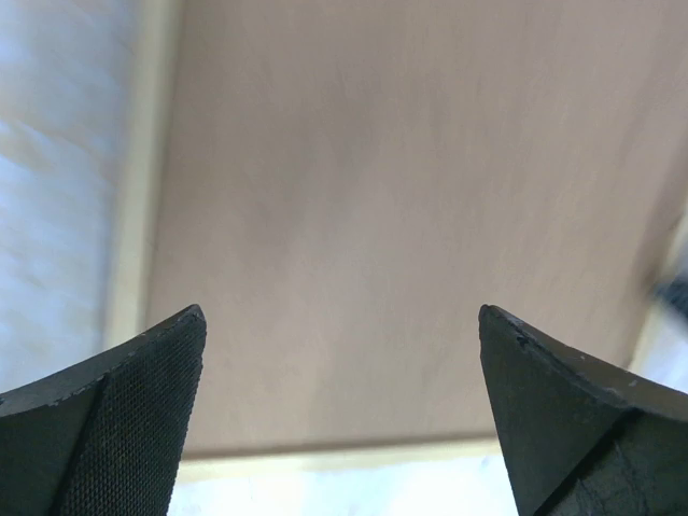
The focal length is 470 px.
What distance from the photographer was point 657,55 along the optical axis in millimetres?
319

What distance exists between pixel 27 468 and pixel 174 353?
0.056 m

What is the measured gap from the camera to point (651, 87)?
0.326m

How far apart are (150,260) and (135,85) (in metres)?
0.087

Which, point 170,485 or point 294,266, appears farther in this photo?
point 294,266

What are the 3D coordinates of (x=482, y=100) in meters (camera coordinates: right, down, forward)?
(0.085, -0.096, 0.284)

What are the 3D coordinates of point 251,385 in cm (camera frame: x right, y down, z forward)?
(-5.7, 7.8, 28.6)

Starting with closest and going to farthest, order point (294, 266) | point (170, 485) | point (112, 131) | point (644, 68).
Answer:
point (170, 485), point (112, 131), point (294, 266), point (644, 68)

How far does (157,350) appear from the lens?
11.0 centimetres

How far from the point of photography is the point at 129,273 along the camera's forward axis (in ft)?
0.799

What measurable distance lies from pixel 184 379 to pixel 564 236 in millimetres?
297

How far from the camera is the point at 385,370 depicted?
1.041ft

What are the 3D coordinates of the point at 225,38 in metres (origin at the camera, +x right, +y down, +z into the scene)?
(-0.058, -0.108, 0.227)

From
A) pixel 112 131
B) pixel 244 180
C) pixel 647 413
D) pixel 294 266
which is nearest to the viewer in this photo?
pixel 647 413

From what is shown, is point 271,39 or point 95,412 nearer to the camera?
point 95,412

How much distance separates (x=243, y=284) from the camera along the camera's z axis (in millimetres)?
267

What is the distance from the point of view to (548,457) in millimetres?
98

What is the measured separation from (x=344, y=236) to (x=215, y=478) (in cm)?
17.5

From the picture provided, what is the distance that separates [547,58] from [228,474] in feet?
1.093

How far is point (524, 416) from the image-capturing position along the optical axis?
0.110 m

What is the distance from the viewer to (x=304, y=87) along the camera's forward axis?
9.70 inches

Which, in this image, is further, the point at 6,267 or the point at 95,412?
the point at 6,267

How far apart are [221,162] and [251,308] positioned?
8.5cm
